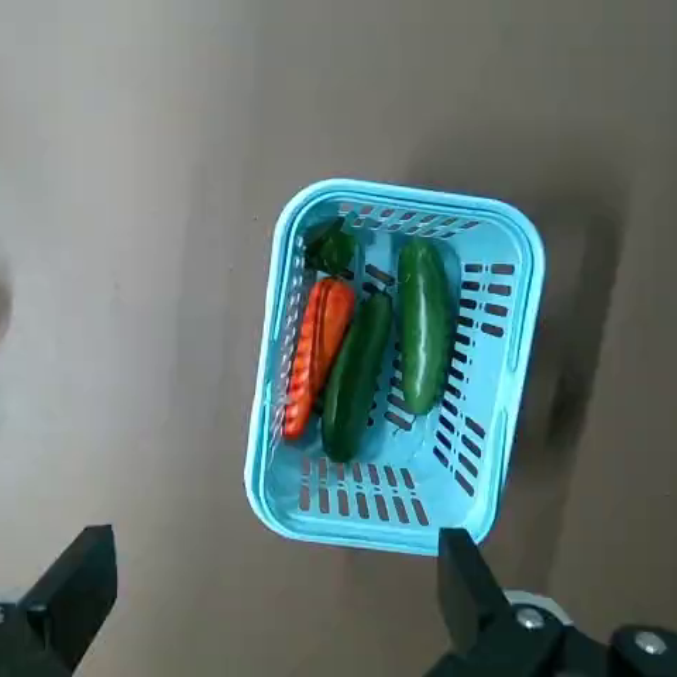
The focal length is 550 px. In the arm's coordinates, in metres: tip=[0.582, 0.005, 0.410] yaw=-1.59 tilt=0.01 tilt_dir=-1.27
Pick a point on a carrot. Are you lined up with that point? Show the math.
Carrot: pixel (329, 309)
Going straight down, the gripper lands at: (300, 353)
Error right in the picture: about 0.027 m
Error up in the picture: about 0.044 m
Picture right, in the arm's axes = (cos(yaw), sin(yaw)) = (cos(-1.59), sin(-1.59)) = (-0.019, -1.000)
Picture up, in the arm's axes = (-sin(yaw), cos(yaw)) = (1.000, -0.019)
Move = error right * picture right + error up * picture up = 0.027 * (-0.019, -1.000) + 0.044 * (1.000, -0.019) = (0.043, -0.028) m
Goal = tip + move = (0.582, 0.005) + (0.043, -0.028) = (0.625, -0.023) m
Length of the move = sqrt(0.043^2 + (-0.028)^2) = 0.051 m
Lined up (within 0.02 m)? 0.051 >= 0.02, so no
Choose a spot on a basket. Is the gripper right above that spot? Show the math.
Basket: pixel (426, 473)
Going straight down, the gripper lands at: (300, 353)
Error right in the picture: about 0.122 m
Error up in the picture: about -0.118 m
Picture right, in the arm's axes = (cos(yaw), sin(yaw)) = (cos(-1.59), sin(-1.59)) = (-0.019, -1.000)
Picture up, in the arm's axes = (-sin(yaw), cos(yaw)) = (1.000, -0.019)
Move = error right * picture right + error up * picture up = 0.122 * (-0.019, -1.000) + (-0.118) * (1.000, -0.019) = (-0.120, -0.120) m
Goal = tip + move = (0.582, 0.005) + (-0.120, -0.120) = (0.462, -0.115) m
Length of the move = sqrt((-0.120)^2 + (-0.120)^2) = 0.170 m
Lined up (within 0.02 m)? 0.170 >= 0.02, so no
